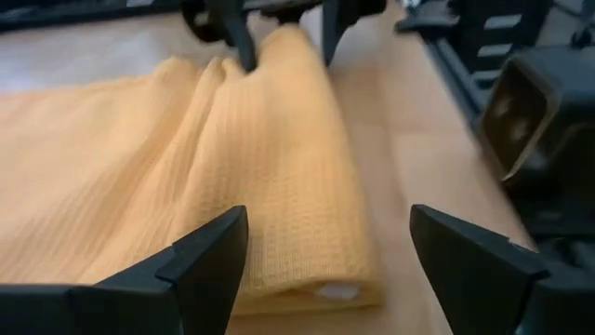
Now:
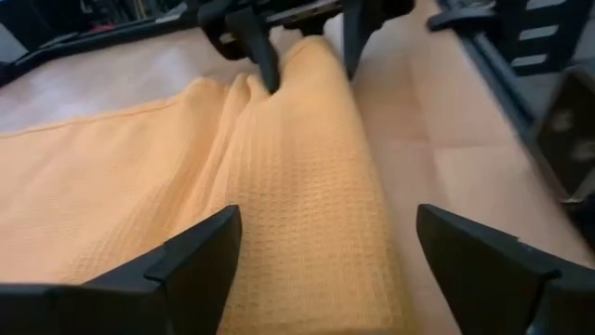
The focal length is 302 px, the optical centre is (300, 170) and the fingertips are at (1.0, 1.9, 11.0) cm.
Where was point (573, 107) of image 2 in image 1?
[510, 92]
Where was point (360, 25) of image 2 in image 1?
[337, 20]
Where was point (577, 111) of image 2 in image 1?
[514, 96]
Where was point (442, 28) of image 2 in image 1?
[409, 31]
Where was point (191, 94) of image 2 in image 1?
[163, 73]
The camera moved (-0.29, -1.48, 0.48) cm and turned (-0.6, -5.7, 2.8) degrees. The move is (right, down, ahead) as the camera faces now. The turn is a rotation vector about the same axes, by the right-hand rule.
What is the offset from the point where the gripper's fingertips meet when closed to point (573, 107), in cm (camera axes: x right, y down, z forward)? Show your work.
Same point in image 1: (510, 92)
Lens distortion: small
With the camera's turn undone = (510, 92) rotated by (0.6, 5.7, -2.8) degrees = (554, 70)
Disparity in y = 70 - 107 = -37 px
Pixels from centre = 70 - 170 = -100 px
Depth = (focal length · move down - pixels from centre · move ahead) / disparity = (302 · (-1.48) - (-100) · 0.48) / (-37) = (-446.96 - (-48)) / (-37) = -398.96 / (-37) = 10.8 cm
Right of the camera = (x - centre x) · depth / focal length = (573 - 300) · 10.8 / 302 = 9.8 cm
Down from the camera = (y - centre y) · depth / focal length = (107 - 170) · 10.8 / 302 = -2.3 cm
From the fingertips = (right, down, depth) - fingertips = (9.8, -2.3, 10.8) - (1.0, 1.9, 11.0) = (8.8, -4.2, -0.2) cm
Is that point where the fingertips would close? no
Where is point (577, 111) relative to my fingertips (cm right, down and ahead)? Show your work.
Same point in image 1: (514, 96)
Lens distortion: small
With the camera's turn undone = (514, 96) rotated by (0.6, 5.7, -2.8) degrees = (559, 74)
Disparity in y = 74 - 111 = -37 px
Pixels from centre = 74 - 170 = -96 px
Depth = (focal length · move down - pixels from centre · move ahead) / disparity = (302 · (-1.48) - (-96) · 0.48) / (-37) = (-446.96 - (-46.08)) / (-37) = -400.88 / (-37) = 10.8 cm
Right of the camera ≈ 10.1 cm
Down from the camera ≈ -2.1 cm
From the fingertips = (right, down, depth) - fingertips = (10.1, -2.1, 10.8) - (1.0, 1.9, 11.0) = (9.1, -4.0, -0.2) cm
Is that point where the fingertips would close? no
